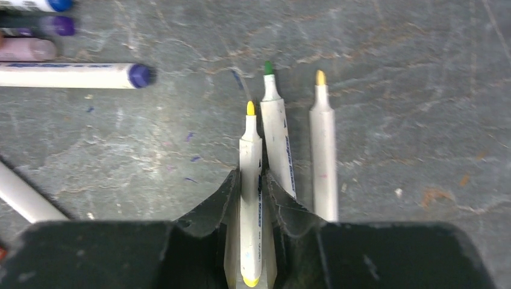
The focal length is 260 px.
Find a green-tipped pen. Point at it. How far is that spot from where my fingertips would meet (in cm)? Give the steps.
Where the fingertips would meet: pixel (251, 174), depth: about 15.0 cm
Green-tipped pen: pixel (276, 138), depth: about 14.1 cm
Ahead = object depth - fingertip depth = 14.1 - 15.0 = -0.9 cm
Right of the fingertips: about 1.4 cm
Down from the fingertips: about -2.1 cm
Straight-line distance = sqrt(ahead^2 + right^2 + down^2) = sqrt((-0.9)^2 + 1.4^2 + (-2.1)^2) = 2.7 cm
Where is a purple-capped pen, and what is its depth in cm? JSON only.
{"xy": [72, 75], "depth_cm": 13.4}
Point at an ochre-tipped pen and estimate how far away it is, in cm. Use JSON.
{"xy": [323, 157], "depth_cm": 14.1}
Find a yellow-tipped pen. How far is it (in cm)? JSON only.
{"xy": [250, 150], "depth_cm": 14.1}
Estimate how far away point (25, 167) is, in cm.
15.7
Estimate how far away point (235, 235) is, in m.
0.098
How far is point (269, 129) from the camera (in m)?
0.141
